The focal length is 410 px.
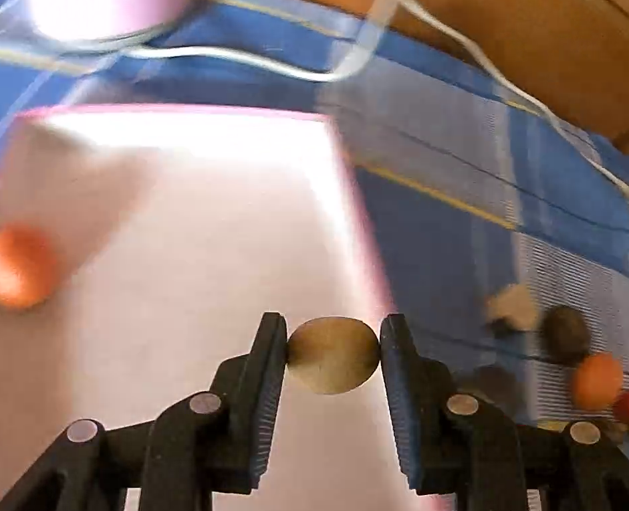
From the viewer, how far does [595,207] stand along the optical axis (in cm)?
34.1

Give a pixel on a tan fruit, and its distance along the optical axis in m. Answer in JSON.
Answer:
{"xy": [333, 354], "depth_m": 0.102}

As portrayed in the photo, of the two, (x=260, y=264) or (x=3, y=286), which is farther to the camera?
(x=260, y=264)

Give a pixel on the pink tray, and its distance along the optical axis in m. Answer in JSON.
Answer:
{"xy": [174, 219], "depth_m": 0.210}

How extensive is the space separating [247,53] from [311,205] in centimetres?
14.6

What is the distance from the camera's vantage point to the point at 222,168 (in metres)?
0.234

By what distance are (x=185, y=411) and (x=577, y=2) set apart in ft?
1.643

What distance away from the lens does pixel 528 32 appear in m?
0.367

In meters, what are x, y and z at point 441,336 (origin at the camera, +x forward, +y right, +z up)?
(0.230, 0.074, -0.048)

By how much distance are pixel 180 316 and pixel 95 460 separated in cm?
13.1

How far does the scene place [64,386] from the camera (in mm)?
153

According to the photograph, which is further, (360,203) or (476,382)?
(360,203)

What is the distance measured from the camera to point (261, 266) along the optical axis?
211 millimetres

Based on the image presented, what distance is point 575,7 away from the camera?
32.5 cm

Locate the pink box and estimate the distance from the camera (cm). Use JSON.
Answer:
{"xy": [174, 179], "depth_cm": 22.2}

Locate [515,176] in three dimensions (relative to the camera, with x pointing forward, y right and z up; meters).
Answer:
(0.332, 0.180, 0.068)

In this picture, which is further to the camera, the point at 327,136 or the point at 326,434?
the point at 327,136

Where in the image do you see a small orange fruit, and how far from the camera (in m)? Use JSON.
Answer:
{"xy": [15, 266], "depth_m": 0.142}

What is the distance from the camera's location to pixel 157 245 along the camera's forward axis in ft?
0.657

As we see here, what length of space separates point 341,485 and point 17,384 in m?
0.154

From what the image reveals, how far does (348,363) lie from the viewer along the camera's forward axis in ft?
0.334
